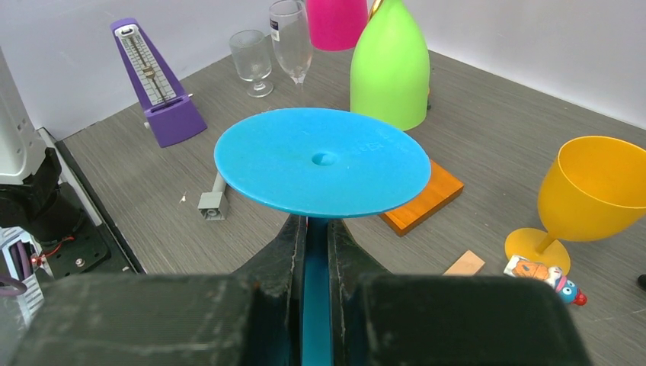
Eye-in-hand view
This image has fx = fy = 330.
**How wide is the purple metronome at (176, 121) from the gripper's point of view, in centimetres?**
6.7

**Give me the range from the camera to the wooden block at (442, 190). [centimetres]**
46.6

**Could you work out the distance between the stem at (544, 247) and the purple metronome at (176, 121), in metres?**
0.597

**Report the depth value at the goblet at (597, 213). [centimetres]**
27.9

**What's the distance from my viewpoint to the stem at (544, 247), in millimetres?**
398

